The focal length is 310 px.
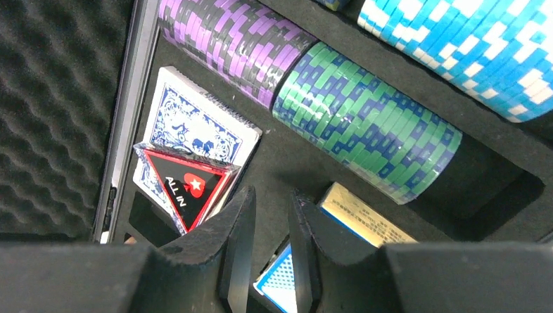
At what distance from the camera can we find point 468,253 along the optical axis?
0.108 feet

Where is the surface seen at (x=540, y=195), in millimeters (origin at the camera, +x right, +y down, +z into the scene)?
(100, 15, 113)

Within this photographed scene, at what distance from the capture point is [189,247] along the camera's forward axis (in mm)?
75

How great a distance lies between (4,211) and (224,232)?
0.26 metres

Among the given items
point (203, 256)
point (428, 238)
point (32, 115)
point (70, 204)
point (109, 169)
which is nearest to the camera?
point (203, 256)

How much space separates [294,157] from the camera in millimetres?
152

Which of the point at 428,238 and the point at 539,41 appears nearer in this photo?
the point at 539,41

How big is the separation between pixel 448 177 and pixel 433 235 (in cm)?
3.0

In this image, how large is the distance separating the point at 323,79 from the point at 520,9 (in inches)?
2.43

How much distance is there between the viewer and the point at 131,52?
0.17 m

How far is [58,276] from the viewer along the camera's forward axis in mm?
31

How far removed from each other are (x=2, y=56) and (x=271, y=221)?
0.18 m

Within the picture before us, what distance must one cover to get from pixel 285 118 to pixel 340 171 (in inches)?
1.49

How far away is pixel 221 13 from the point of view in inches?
4.99

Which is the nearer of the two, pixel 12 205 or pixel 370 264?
pixel 370 264

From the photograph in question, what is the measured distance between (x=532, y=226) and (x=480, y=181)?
0.03 metres

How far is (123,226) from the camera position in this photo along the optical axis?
0.25 metres

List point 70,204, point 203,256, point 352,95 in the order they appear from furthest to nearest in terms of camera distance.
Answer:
point 70,204
point 352,95
point 203,256

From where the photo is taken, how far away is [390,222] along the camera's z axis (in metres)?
0.14

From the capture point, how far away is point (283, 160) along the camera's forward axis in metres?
0.16

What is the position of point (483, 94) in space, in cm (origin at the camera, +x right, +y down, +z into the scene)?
(7.1, -2.1, 10.2)

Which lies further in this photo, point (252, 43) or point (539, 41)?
point (252, 43)

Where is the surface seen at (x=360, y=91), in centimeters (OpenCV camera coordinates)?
(3.2, -2.5, 11.6)
